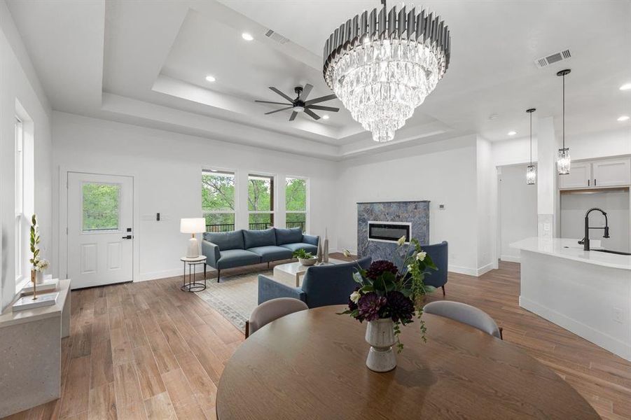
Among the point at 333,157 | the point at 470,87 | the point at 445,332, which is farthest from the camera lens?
the point at 333,157

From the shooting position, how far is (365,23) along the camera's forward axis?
1.55m

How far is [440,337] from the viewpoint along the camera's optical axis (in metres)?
1.36

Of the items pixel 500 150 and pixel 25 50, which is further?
pixel 500 150

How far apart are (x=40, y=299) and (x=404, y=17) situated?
3.20 m

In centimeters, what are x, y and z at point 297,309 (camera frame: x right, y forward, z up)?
(-12, 181, -66)

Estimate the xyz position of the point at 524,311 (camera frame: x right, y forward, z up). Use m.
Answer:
(2.74, 3.60, -1.33)

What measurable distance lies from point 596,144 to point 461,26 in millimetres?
5002

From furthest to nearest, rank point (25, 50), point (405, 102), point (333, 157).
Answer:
point (333, 157) → point (25, 50) → point (405, 102)

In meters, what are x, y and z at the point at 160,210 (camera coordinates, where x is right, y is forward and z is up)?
(-2.93, 5.20, -0.01)

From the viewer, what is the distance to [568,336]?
9.64 ft

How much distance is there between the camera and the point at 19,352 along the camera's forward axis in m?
1.90

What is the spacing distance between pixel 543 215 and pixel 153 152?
696 cm

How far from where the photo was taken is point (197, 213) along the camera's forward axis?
5656mm

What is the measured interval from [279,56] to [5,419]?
13.6 ft

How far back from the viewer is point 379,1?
6.98 feet

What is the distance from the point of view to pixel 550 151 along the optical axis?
4.49 meters

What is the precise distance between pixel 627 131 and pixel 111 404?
26.5ft

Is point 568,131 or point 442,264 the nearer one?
point 442,264

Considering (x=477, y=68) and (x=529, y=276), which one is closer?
(x=477, y=68)

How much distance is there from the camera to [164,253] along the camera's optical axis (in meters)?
5.23

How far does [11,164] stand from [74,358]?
1733 millimetres

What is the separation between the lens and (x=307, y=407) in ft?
2.87
